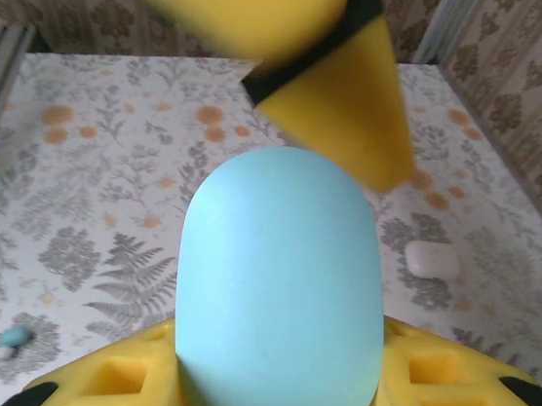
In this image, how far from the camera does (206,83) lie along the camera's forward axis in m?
0.587

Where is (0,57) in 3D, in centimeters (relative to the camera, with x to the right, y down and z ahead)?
(-40.4, -21.7, 55.7)

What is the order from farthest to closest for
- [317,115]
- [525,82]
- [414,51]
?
[414,51] > [525,82] > [317,115]

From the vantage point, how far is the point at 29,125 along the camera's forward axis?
0.487 metres

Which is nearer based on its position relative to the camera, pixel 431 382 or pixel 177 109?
pixel 431 382

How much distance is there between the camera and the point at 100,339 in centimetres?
34.6

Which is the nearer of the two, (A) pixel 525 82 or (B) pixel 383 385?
(B) pixel 383 385

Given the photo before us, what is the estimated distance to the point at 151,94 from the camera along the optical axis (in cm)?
55.4

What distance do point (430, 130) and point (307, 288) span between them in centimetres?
58.9

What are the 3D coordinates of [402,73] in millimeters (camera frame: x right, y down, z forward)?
(238, -235, 681)

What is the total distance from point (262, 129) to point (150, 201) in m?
0.191

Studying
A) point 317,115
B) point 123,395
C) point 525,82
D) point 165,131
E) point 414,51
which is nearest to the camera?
point 123,395

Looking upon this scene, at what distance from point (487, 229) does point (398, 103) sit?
447 millimetres

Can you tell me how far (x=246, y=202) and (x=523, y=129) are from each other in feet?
2.145

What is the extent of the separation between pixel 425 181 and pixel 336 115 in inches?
17.62

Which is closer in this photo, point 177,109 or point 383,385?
point 383,385

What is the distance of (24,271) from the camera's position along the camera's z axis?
373mm

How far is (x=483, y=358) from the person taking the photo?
0.069 meters

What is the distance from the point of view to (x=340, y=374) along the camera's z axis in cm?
6.9

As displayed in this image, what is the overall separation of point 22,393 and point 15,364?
337 millimetres

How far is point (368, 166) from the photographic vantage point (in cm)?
12.3

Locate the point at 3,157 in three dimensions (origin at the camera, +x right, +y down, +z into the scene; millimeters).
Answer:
(-321, -55, 452)

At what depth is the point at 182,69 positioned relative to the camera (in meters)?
0.600
